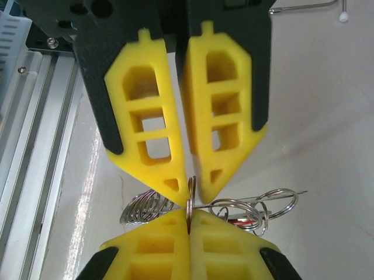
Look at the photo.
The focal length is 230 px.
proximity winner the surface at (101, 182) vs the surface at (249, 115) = The surface at (249, 115)
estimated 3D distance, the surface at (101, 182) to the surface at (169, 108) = 20.7cm
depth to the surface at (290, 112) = 29.5cm
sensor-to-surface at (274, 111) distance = 29.3cm
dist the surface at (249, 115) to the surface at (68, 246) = 24.0cm
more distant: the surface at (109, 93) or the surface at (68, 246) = The surface at (68, 246)
